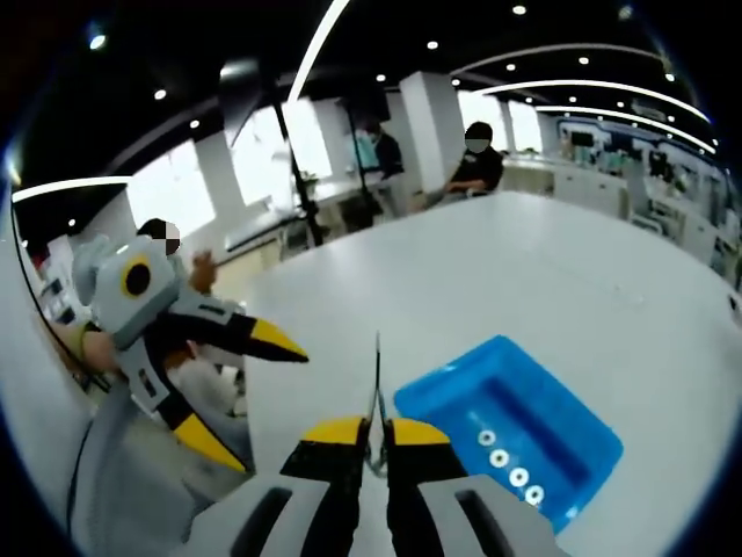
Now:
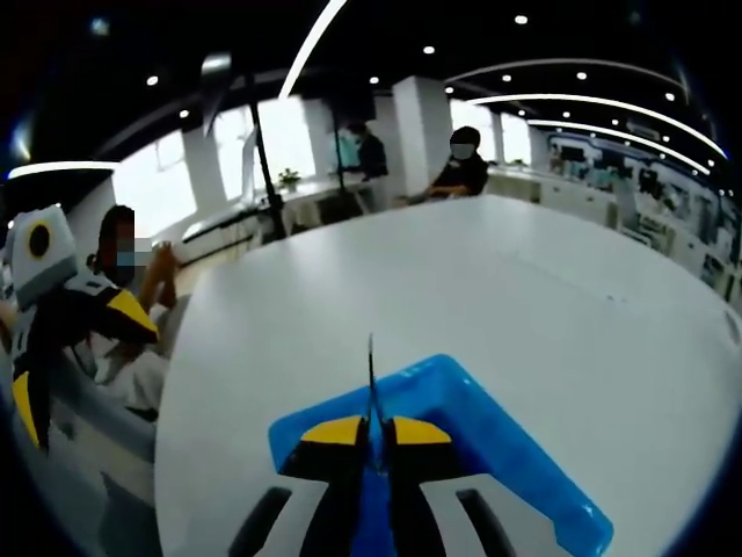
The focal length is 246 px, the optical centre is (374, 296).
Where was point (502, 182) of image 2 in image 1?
[516, 173]
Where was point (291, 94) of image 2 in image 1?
[300, 96]
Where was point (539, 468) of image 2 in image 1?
[570, 407]
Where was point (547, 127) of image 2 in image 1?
[555, 112]
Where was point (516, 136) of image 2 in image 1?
[525, 124]
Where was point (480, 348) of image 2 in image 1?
[519, 334]
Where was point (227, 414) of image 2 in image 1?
[323, 404]
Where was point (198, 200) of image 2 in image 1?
[217, 207]
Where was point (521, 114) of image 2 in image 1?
[528, 101]
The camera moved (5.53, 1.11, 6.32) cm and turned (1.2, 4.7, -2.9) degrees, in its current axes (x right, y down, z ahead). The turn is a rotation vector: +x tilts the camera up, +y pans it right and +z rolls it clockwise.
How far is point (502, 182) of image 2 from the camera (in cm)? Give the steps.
Same point in image 1: (516, 173)
Lens distortion: too large to triangulate
Depth ≈ 260.2 cm
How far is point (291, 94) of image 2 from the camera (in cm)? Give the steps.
Same point in image 1: (300, 96)
Lens distortion: too large to triangulate
Depth ≈ 276.6 cm
